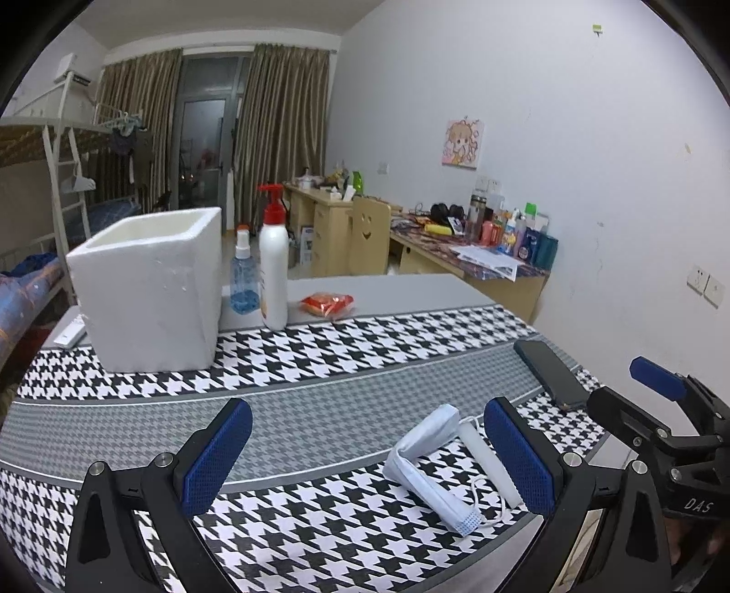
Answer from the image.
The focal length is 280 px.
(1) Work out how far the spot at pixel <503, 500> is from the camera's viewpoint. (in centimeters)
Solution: 19 cm.
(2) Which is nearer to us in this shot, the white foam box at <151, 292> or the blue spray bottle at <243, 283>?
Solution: The white foam box.
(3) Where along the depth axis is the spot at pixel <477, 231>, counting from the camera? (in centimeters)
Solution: 120 cm.
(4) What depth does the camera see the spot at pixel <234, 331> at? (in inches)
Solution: 15 in.
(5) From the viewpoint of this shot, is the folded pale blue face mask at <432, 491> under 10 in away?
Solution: Yes.
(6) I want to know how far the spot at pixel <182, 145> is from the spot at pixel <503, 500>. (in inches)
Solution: 166 in.
